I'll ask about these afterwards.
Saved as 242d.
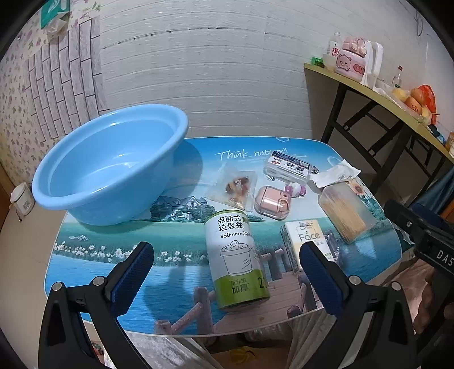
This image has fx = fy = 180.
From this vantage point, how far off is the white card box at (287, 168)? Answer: The depth is 26.8 centimeters.
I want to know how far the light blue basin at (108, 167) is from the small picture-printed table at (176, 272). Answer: That's roughly 25.4 centimeters.
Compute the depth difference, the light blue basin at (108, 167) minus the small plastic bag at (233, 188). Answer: Around 3.8 centimeters, I think.
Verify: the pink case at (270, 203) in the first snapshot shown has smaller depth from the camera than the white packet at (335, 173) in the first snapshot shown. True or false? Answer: true
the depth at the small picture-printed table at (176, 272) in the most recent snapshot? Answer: It's about 16.9 centimeters away.
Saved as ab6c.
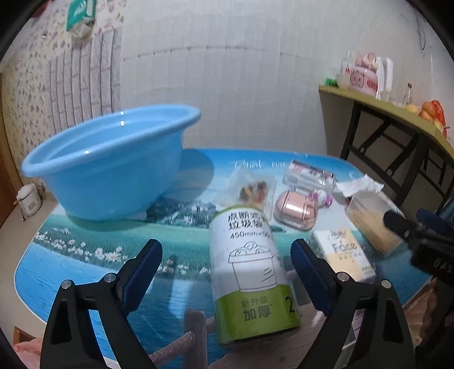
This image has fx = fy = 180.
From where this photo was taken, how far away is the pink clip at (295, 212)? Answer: About 16.5 centimeters.
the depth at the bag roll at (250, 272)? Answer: Depth: 8.4 centimeters.
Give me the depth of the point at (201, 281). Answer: Estimated at 12.3 centimeters.
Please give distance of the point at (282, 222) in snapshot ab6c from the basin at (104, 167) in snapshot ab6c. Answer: They're about 17.9 centimeters apart.
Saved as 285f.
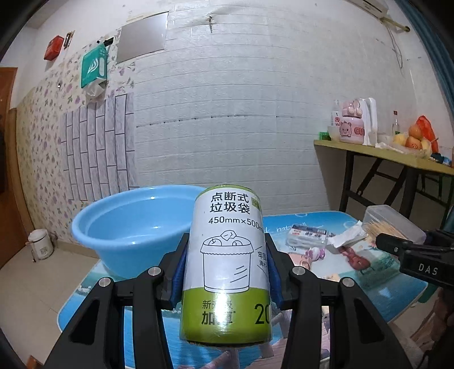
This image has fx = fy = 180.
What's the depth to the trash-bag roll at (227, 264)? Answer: The trash-bag roll at (227, 264) sits about 7.3 centimeters away.
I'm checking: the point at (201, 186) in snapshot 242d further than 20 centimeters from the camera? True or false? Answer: true
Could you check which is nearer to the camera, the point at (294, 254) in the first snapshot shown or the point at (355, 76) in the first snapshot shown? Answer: The point at (294, 254) in the first snapshot shown, it seems.
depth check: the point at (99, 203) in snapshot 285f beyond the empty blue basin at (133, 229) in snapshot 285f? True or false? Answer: false
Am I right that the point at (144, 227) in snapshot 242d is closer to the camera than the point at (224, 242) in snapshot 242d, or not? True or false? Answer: false
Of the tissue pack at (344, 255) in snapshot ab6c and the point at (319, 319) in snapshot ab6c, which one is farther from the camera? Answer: the tissue pack at (344, 255) in snapshot ab6c
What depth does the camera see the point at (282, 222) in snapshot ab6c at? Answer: I'd say 18.1 centimeters.
